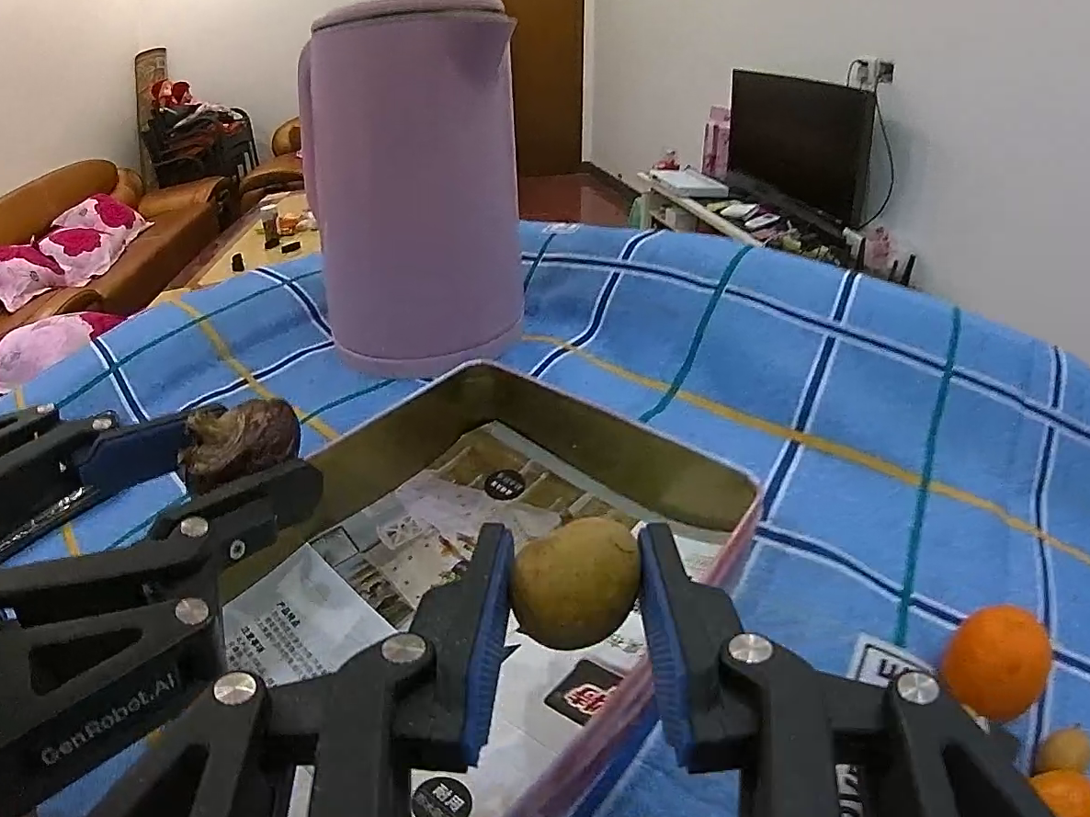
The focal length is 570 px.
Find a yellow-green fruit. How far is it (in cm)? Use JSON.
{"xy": [575, 582], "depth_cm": 10.2}
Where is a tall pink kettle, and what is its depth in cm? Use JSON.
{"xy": [407, 80], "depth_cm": 25.6}
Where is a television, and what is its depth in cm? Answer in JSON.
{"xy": [800, 138], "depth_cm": 164.9}
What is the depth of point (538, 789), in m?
0.11
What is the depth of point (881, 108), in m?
1.41
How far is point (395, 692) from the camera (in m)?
0.07
